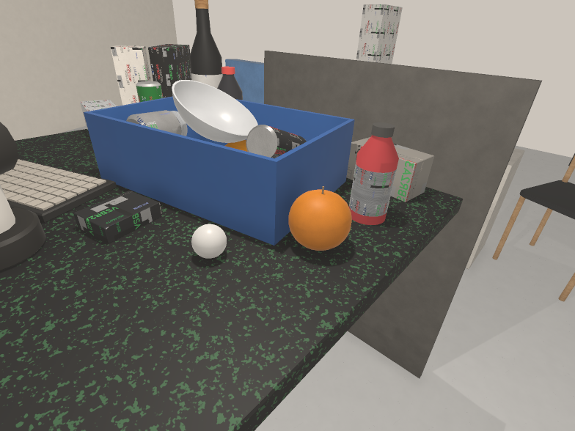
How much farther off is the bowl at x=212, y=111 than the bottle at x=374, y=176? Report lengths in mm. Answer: Roughly 144 millimetres
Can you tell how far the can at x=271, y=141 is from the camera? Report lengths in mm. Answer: Roughly 466 millimetres
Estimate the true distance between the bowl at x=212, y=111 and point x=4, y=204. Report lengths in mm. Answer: Roughly 344 millimetres
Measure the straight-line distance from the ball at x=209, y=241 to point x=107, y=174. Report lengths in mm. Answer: Roughly 322 millimetres
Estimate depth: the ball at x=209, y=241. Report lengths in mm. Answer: Roughly 383 millimetres
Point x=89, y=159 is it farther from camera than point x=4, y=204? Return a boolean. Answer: True
